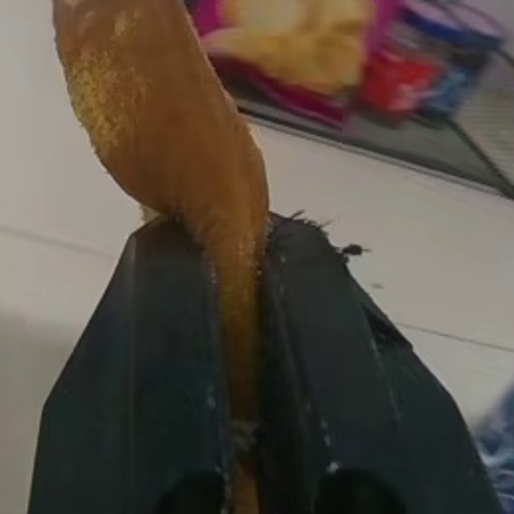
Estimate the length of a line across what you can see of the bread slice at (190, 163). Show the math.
Actual size ≈ 1.5 cm
Edge pixels: (127, 191), (252, 136)
Apparent size = √((252 − 127)² + (191 − 136)²) = 137 px
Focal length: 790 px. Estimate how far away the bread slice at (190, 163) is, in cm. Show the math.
Distance = focal length × actual size ÷ apparent size = 790 × 1.5 ÷ 137 = 8.6 cm
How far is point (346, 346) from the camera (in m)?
0.068
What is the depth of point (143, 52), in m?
0.083
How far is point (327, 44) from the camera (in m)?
0.473
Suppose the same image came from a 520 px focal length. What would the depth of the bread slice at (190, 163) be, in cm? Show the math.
Distance = focal length × actual size ÷ apparent size = 520 × 1.5 ÷ 137 = 5.7 cm
